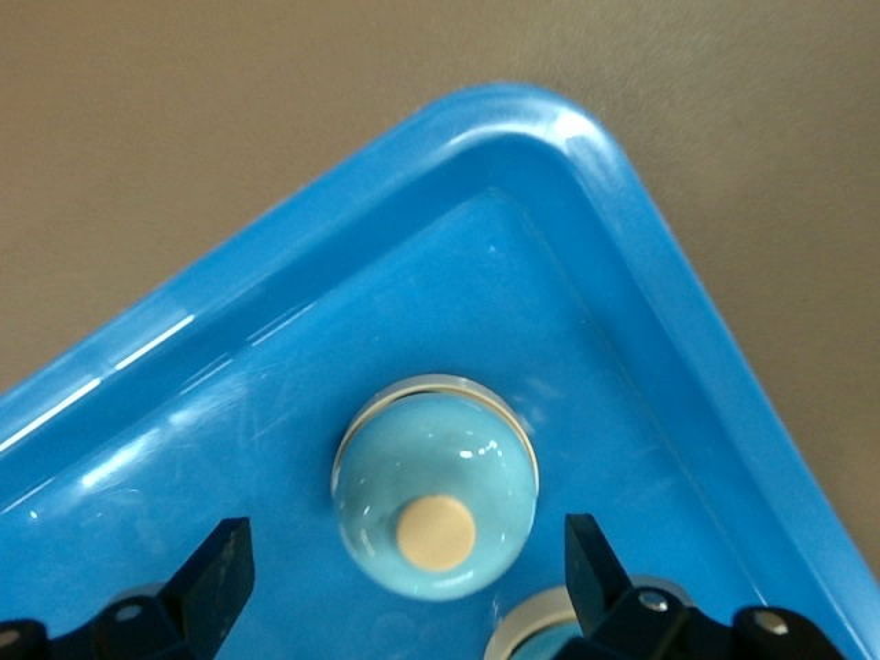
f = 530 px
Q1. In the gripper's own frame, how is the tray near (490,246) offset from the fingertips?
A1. right by 26 mm / up by 86 mm / forward by 15 mm

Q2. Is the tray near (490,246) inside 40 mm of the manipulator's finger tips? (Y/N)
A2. N

